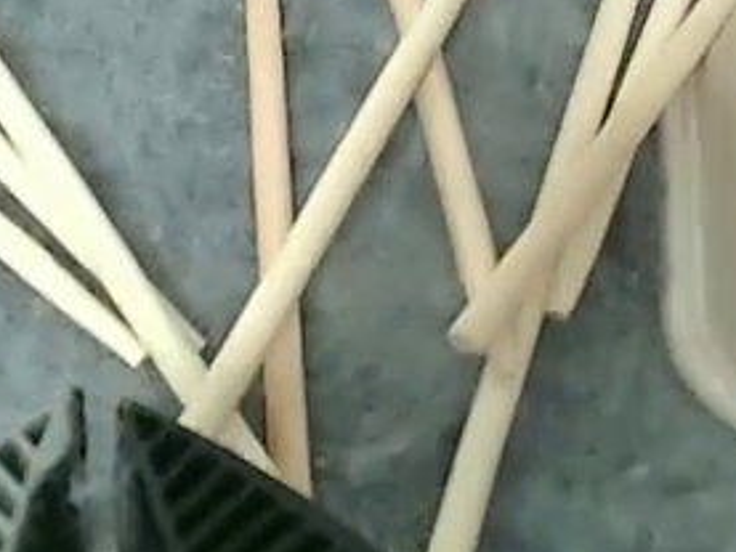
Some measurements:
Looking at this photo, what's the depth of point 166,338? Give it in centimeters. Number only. 17.3
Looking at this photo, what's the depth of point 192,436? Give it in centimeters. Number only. 12.2
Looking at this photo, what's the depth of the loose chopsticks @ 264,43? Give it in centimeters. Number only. 19.7
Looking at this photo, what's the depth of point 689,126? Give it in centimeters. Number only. 20.1
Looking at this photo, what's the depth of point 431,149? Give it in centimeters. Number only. 19.5
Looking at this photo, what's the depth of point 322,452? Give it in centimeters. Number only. 17.7
